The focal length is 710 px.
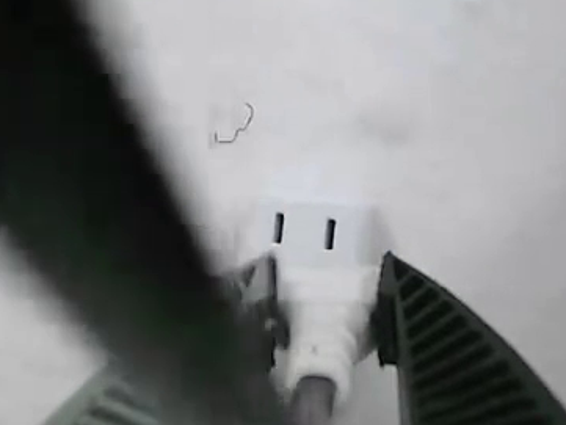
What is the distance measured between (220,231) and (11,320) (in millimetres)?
60

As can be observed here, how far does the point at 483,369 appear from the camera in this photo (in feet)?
0.336

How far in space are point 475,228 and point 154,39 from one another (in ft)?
0.308

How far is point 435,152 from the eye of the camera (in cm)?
17.0

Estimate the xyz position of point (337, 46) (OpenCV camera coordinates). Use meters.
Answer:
(0.014, -0.041, 0.174)

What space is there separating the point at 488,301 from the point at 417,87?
2.13 inches

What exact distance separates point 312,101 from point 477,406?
97mm

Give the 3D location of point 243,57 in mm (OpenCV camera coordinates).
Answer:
(-10, -39, 178)

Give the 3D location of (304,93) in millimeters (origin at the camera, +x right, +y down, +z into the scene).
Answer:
(5, -30, 176)

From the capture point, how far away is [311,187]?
176 millimetres

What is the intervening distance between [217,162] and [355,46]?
45 millimetres

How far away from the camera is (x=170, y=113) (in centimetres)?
18.2

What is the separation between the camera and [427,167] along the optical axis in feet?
0.561

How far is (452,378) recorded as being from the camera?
10.2cm

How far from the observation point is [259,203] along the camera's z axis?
17.7 centimetres

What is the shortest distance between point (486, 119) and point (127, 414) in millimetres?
111

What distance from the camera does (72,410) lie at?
95 millimetres

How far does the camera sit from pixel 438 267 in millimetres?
171
